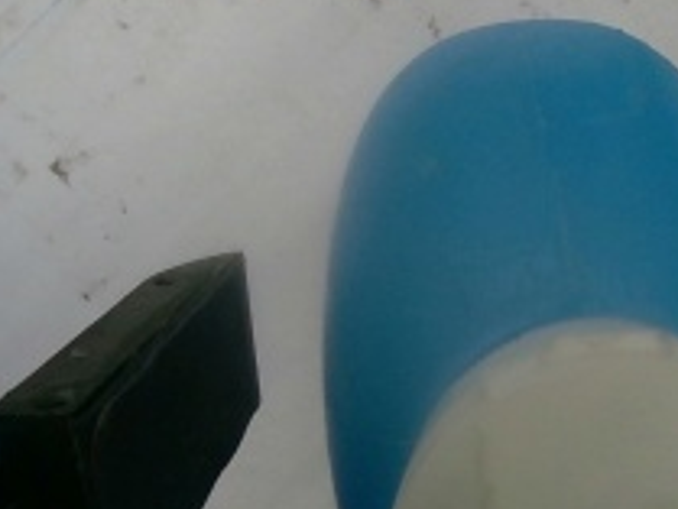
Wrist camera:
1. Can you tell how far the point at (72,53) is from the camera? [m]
0.251 m
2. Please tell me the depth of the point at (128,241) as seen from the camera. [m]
0.252 m
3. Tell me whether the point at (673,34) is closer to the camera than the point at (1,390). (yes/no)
yes
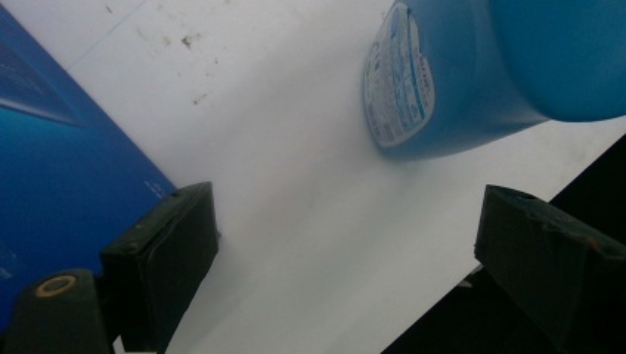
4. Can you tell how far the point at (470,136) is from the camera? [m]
0.118 m
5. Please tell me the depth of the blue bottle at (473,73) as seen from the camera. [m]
0.087 m
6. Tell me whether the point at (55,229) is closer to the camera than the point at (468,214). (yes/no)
yes
